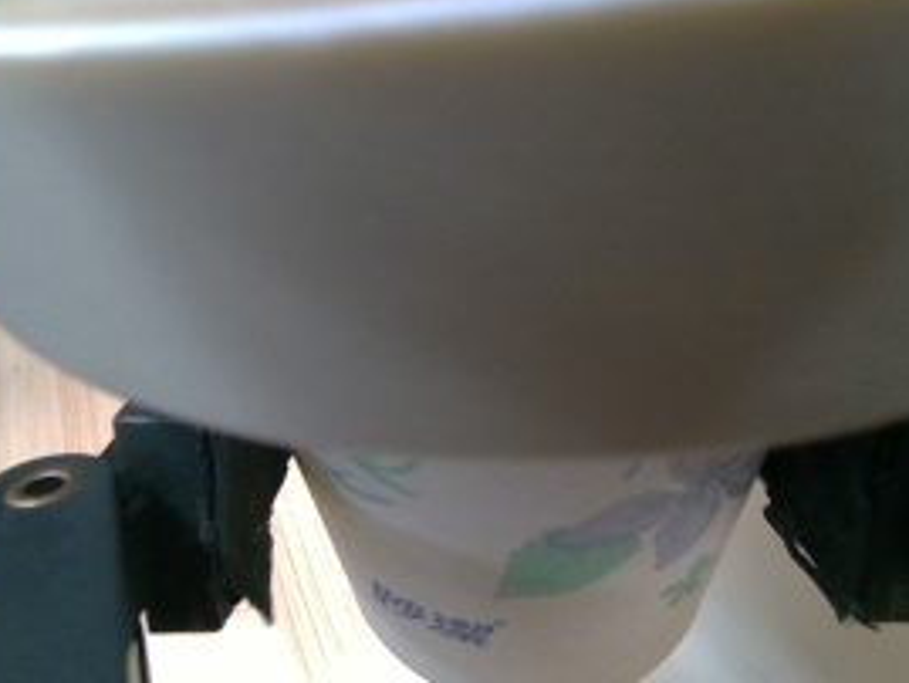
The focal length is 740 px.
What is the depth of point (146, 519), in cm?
7.1
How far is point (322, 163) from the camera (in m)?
0.04
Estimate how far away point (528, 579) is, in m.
0.07
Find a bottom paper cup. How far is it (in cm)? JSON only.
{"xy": [532, 583], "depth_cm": 7.2}
